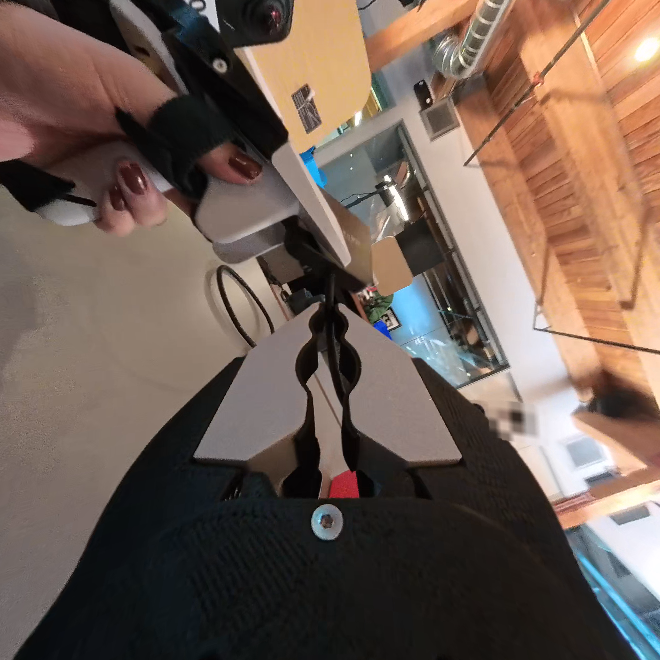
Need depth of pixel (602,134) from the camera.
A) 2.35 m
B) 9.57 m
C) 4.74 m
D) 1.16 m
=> A
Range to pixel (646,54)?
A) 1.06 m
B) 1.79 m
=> B
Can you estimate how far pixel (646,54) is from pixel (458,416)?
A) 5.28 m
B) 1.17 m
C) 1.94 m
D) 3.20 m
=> D
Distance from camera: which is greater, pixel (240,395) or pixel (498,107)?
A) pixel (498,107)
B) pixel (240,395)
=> A
